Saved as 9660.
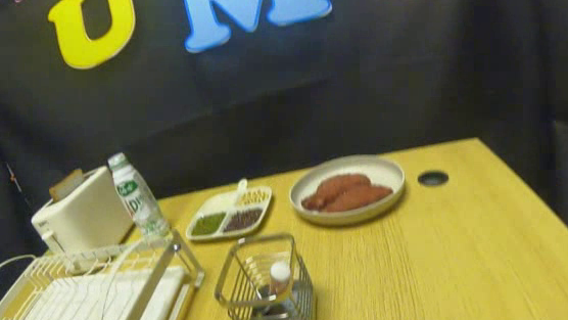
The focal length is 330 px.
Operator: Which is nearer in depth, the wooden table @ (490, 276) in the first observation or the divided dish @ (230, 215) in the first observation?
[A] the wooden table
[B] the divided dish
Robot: A
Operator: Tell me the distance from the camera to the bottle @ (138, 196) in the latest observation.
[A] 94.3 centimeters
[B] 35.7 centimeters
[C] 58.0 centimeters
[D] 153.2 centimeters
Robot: C
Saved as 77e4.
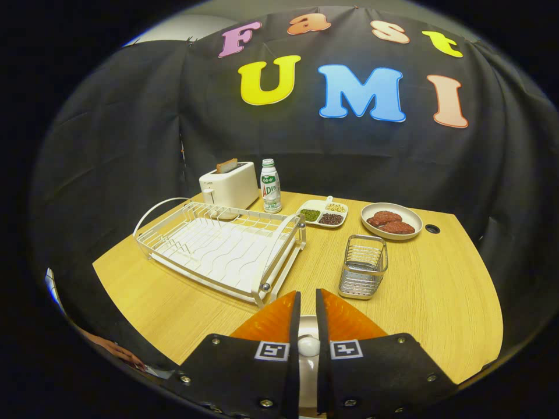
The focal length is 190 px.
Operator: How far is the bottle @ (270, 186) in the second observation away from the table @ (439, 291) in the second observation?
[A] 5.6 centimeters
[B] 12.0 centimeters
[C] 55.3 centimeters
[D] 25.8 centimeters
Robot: C
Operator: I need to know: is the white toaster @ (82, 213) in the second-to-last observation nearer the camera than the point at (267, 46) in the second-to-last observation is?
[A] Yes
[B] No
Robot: A
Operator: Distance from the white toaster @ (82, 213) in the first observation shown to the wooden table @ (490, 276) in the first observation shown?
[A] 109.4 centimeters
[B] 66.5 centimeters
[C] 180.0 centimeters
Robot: B
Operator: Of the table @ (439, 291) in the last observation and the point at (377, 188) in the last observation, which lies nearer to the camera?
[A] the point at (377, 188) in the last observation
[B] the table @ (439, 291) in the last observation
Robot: B
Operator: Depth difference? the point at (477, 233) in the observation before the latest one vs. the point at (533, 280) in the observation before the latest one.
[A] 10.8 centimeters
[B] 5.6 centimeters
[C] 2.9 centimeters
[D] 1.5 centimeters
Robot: A
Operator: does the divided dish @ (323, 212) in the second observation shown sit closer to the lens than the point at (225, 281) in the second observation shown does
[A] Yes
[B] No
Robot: B
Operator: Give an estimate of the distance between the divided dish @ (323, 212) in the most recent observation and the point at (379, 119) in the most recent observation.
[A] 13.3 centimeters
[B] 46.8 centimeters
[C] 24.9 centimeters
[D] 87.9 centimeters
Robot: B
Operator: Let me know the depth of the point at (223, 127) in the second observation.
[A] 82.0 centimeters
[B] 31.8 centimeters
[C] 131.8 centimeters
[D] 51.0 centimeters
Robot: A
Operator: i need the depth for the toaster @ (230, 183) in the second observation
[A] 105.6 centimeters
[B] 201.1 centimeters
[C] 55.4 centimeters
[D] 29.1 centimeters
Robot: C
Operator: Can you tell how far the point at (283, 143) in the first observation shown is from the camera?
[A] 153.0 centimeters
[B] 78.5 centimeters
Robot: B
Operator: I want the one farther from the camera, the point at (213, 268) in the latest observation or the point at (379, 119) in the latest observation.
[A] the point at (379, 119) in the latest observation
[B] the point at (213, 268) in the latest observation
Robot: A
